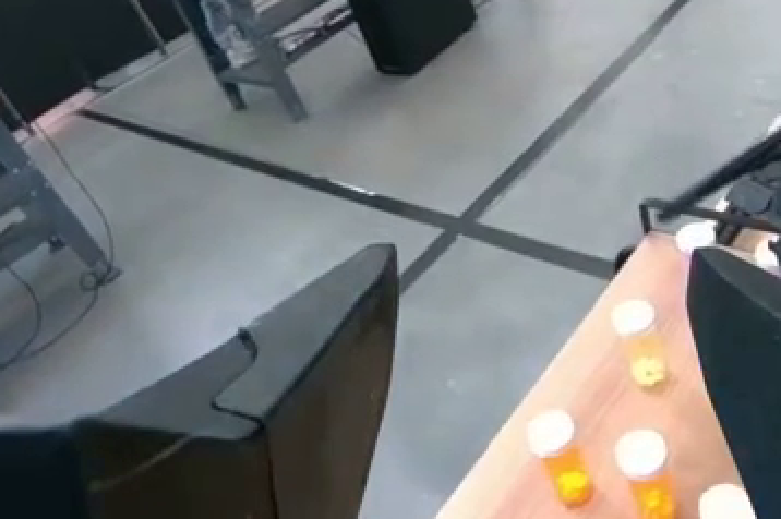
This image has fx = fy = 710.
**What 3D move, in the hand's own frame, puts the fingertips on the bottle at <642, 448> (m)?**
Move the gripper 0.07 m to the right, 0.22 m down and 0.21 m forward.

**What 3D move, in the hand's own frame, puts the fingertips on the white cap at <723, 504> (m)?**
Move the gripper 0.10 m to the right, 0.22 m down and 0.17 m forward.

